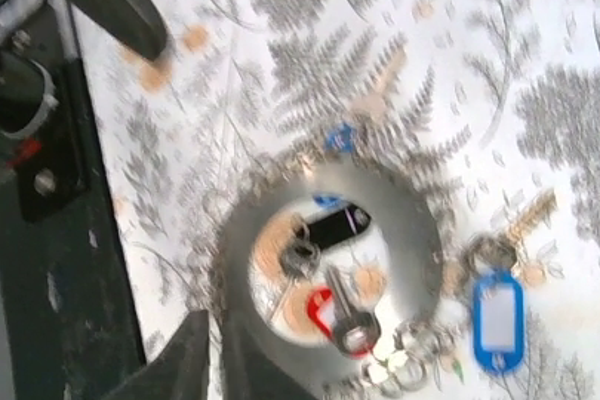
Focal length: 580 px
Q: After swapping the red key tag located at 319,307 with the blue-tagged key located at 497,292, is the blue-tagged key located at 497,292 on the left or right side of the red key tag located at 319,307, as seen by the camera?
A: left
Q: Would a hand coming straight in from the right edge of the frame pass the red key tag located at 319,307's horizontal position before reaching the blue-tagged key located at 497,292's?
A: no
